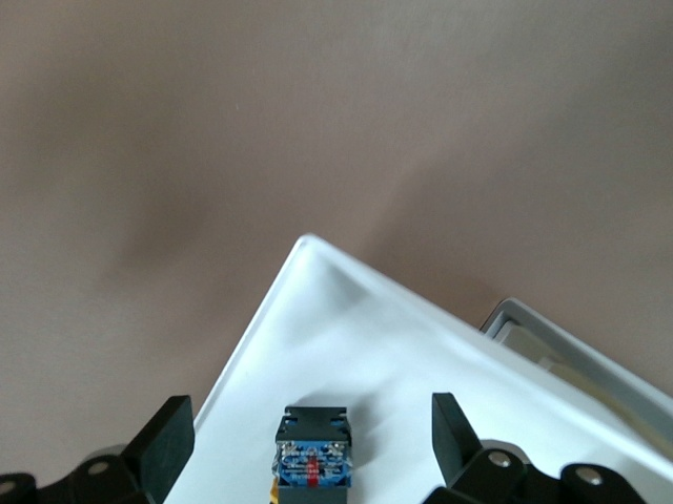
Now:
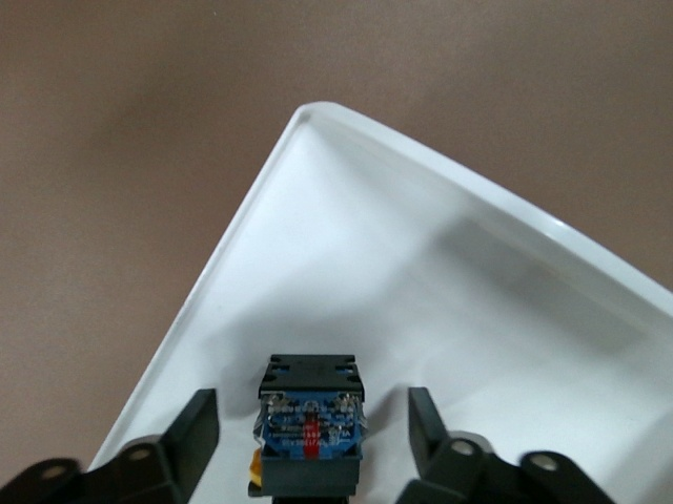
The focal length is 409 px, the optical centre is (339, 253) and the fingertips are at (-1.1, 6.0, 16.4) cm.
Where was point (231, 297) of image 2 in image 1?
[254, 368]
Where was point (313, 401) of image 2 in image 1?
[313, 447]
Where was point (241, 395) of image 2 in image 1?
[262, 443]
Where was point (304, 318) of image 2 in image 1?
[308, 382]
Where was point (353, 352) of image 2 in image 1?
[346, 405]
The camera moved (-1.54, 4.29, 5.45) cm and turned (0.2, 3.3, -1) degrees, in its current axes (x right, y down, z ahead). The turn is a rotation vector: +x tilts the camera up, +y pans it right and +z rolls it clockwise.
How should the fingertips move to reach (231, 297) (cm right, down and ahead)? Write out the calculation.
Same point in image 1: (254, 368)
Lens distortion: small
With the camera's turn undone = (254, 368) rotated by (-0.2, -3.3, 1) degrees = (227, 369)
Disparity in y = 369 − 297 = 72 px
Pixels from centre = 369 − 253 = 116 px
Depth = (focal length × move down − pixels from centre × move ahead) ÷ disparity = (409 × 4.29 − 116 × 5.45) ÷ 72 = (1754.61 − 632.2) ÷ 72 = 1122.41 ÷ 72 = 15.6 cm
Right of the camera = (x − centre x) × depth ÷ focal length = (231 − 339) × 15.6 ÷ 409 = -4.1 cm
Down from the camera = (y − centre y) × depth ÷ focal length = (297 − 253) × 15.6 ÷ 409 = 1.7 cm
Offset = (right, down, depth) − fingertips = (-4.1, 1.7, 15.6) − (-1.1, 6.0, 16.4) = (-3.0, -4.3, -0.8) cm
Between the fingers? no
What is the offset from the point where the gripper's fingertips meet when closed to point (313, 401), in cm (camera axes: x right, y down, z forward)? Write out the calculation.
Same point in image 1: (313, 447)
Lens distortion: small
With the camera's turn undone = (313, 447) rotated by (-0.2, -3.3, 1) degrees = (286, 449)
Disparity in y = 449 − 401 = 48 px
Pixels from centre = 449 − 253 = 196 px
Depth = (focal length × move down − pixels from centre × move ahead) ÷ disparity = (409 × 4.29 − 196 × 5.45) ÷ 48 = (1754.61 − 1068.2) ÷ 48 = 686.41 ÷ 48 = 14.3 cm
Right of the camera = (x − centre x) × depth ÷ focal length = (313 − 339) × 14.3 ÷ 409 = -0.9 cm
Down from the camera = (y − centre y) × depth ÷ focal length = (401 − 253) × 14.3 ÷ 409 = 5.2 cm
Offset = (right, down, depth) − fingertips = (-0.9, 5.2, 14.3) − (-1.1, 6.0, 16.4) = (0.2, -0.8, -2.1) cm
Between the fingers? maybe
